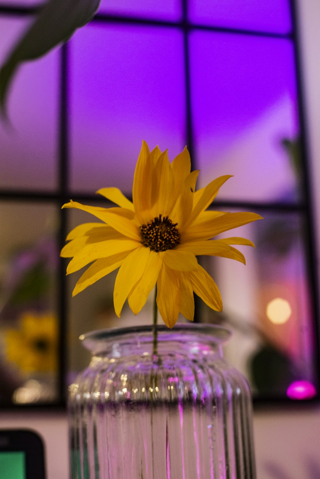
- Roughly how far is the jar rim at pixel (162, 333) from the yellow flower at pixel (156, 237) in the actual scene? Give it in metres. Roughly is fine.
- Approx. 0.05 metres.
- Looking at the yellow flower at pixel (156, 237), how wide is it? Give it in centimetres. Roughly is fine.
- Approx. 8 centimetres.
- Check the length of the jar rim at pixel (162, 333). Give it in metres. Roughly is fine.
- Approx. 0.07 metres.
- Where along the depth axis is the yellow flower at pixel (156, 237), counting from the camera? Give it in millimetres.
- Approx. 295 millimetres.
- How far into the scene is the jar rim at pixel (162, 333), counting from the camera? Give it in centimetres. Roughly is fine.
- Approx. 31 centimetres.
